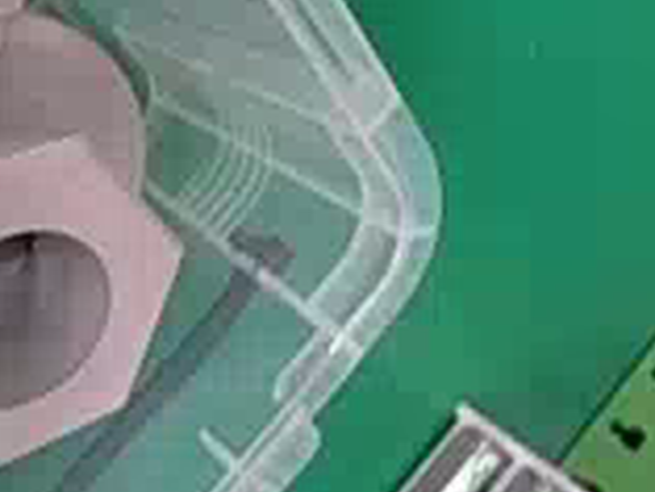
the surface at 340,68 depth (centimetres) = 20.4
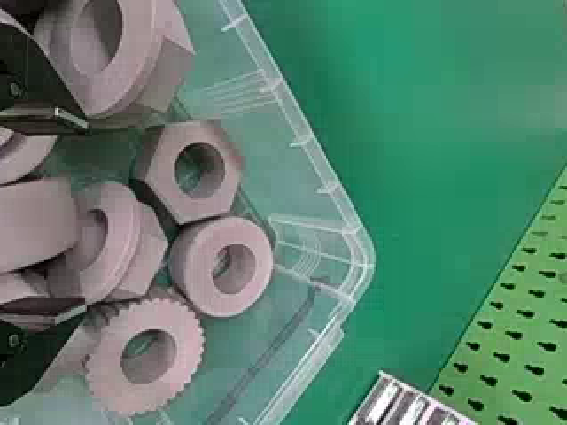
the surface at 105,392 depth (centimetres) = 30.0
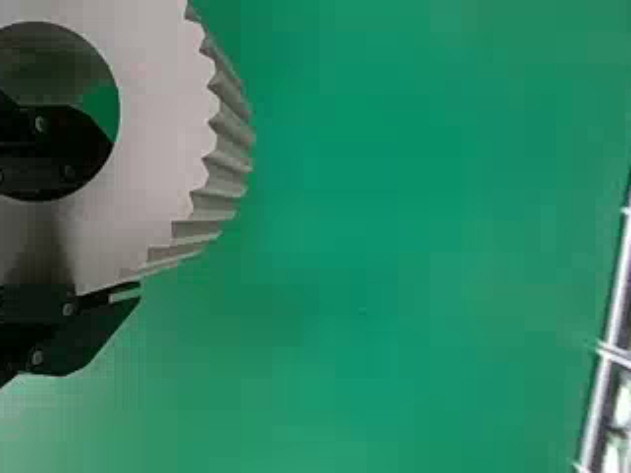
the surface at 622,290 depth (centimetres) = 46.9
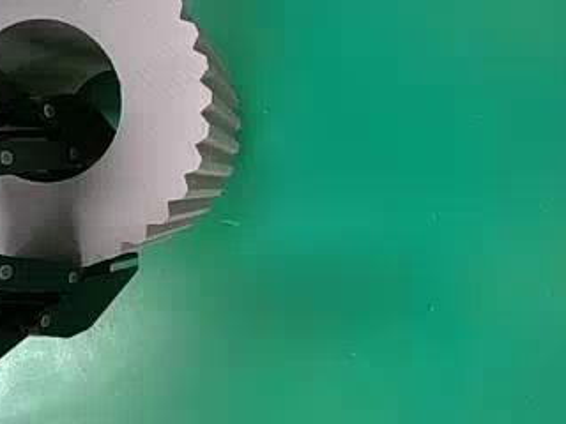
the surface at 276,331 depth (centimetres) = 28.2
